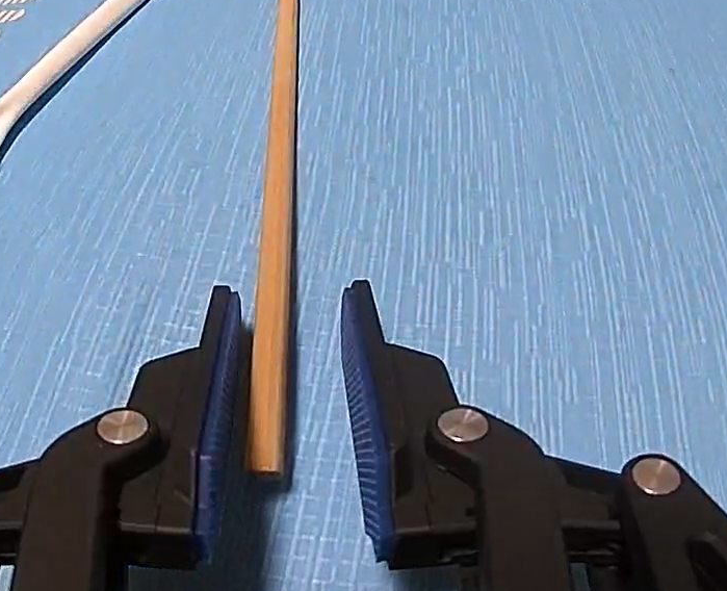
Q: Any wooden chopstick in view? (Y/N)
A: Y
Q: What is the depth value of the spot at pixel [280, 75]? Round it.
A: 0.18 m
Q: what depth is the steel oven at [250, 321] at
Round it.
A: not in frame
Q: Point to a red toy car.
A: red toy car not visible
